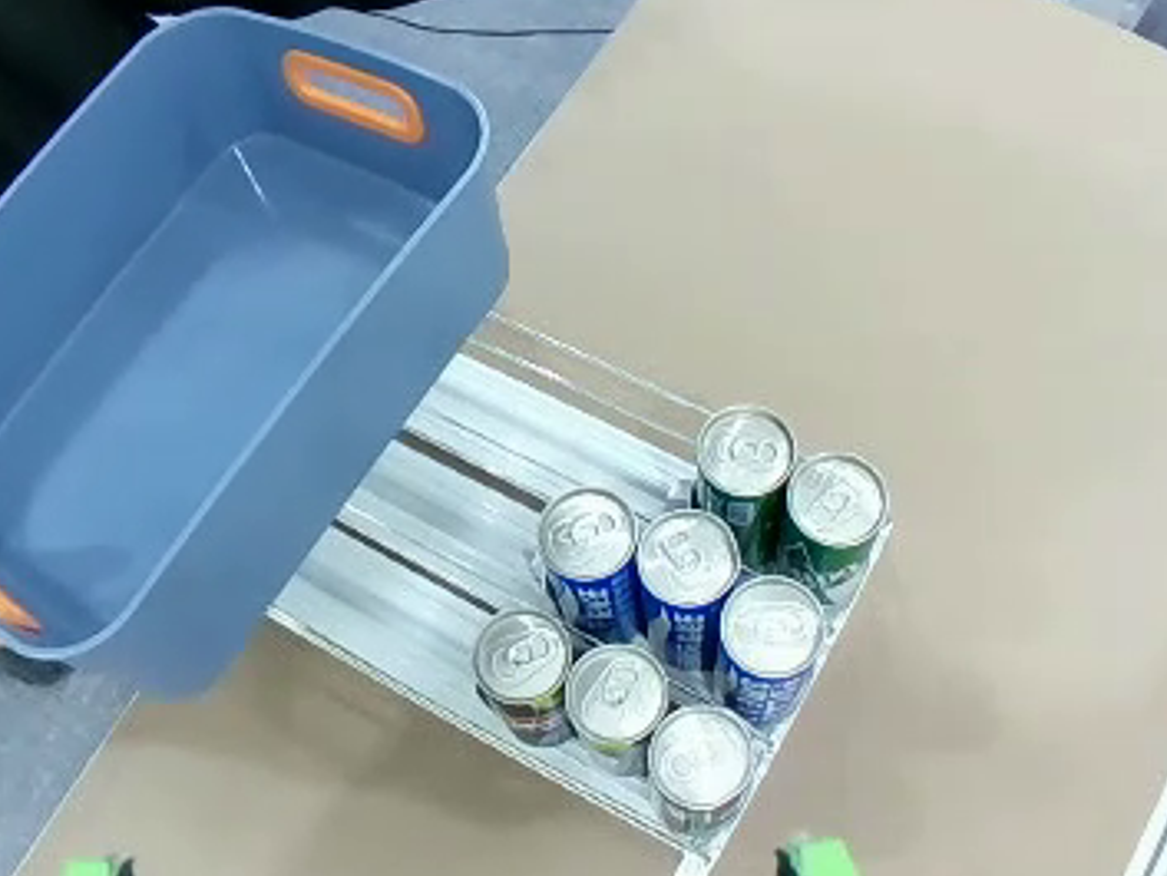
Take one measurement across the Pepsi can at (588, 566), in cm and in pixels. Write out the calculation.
Physical size ~ 4.3 cm
Edge pixels: (547, 568), (633, 565)
Size in the image = sqrt((633 - 547)**2 + (568 - 565)**2) = 86 px
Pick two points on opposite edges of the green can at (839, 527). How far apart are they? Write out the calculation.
Physical size ~ 5.1 cm
Edge pixels: (788, 500), (875, 547)
Size in the image = sqrt((875 - 788)**2 + (547 - 500)**2) = 99 px
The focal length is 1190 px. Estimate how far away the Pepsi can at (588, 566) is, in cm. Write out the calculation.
Depth = focal length * physical size / size in the image = 1190 * 4.3 / 86 = 59.5 cm
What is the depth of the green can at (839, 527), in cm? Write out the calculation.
Depth = focal length * physical size / size in the image = 1190 * 5.1 / 99 = 61.3 cm
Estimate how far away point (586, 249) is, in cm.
82.8
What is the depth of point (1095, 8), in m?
1.70
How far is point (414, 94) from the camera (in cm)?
51.3
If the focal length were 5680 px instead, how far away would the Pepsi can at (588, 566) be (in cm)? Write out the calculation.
Depth = focal length * physical size / size in the image = 5680 * 4.3 / 86 = 284.0 cm
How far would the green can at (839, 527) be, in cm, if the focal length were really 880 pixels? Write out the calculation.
Depth = focal length * physical size / size in the image = 880 * 5.1 / 99 = 45.3 cm
